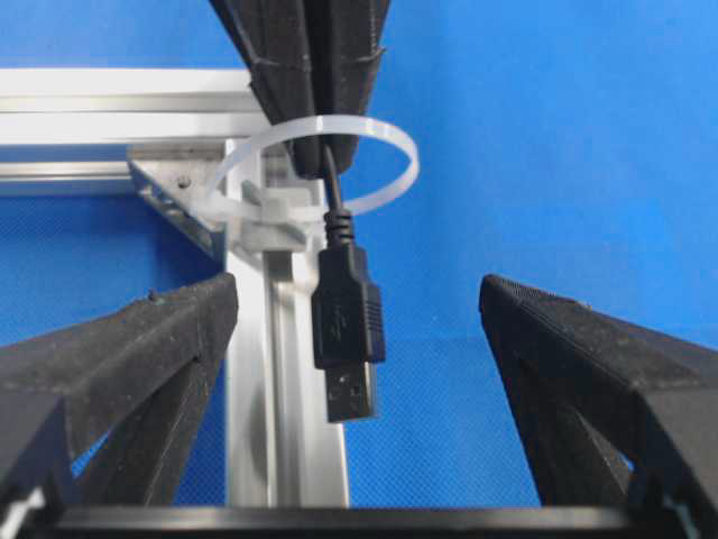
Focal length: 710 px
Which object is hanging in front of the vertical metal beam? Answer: The USB plug
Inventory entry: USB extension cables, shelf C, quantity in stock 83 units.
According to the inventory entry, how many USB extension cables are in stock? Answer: The entry records 83 units in stock.
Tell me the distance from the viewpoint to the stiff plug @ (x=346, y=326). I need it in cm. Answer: 15.9 centimeters.
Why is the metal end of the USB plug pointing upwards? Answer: It is not; it points downwards.
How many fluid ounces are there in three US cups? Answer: Three US cups contain 24 US fluid ounces.
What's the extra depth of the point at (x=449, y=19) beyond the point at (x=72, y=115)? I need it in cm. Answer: 8.4 centimeters.
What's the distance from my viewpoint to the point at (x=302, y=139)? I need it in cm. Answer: 17.2 centimeters.
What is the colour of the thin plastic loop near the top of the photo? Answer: The thin plastic loop is white.
